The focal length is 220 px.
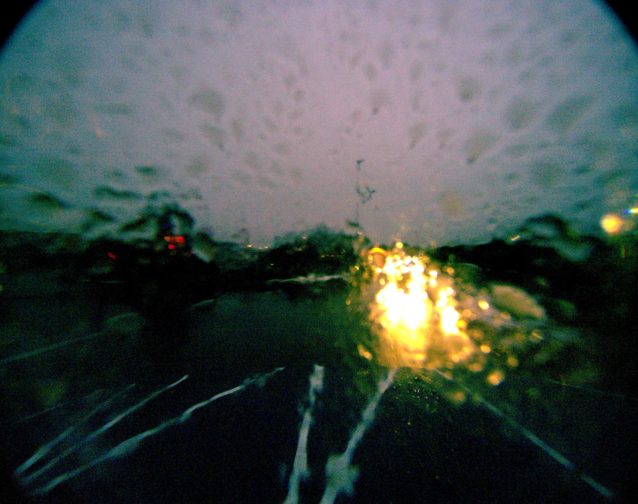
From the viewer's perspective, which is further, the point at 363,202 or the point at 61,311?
the point at 363,202

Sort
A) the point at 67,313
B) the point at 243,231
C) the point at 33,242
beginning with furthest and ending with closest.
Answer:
the point at 33,242 > the point at 243,231 > the point at 67,313

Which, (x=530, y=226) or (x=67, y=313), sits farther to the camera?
(x=530, y=226)

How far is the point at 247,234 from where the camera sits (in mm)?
38952

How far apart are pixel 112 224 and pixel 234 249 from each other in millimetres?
53468

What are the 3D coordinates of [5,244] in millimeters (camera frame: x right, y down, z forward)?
(-75858, -2330, 54061)

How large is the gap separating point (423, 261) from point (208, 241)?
28815 mm

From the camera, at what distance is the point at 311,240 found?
32.3m

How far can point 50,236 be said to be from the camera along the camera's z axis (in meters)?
65.9

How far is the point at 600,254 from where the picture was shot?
16.2m

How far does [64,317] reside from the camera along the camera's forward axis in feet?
22.0

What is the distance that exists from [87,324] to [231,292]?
22.7 feet

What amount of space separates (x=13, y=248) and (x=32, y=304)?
3119 inches

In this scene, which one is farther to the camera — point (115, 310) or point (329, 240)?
point (329, 240)

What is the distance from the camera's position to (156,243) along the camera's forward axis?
15.1 m

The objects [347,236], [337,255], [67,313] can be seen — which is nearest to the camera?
[67,313]

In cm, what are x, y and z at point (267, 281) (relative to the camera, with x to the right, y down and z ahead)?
(-311, 158, 1328)

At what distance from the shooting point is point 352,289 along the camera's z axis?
15.9 m

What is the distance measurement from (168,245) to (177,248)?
80 centimetres

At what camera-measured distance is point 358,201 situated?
16.4 meters

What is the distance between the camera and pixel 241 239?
38436 millimetres

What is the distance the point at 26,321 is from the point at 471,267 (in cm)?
3559

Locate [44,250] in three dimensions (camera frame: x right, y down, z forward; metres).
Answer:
(-78.17, -1.14, 63.42)
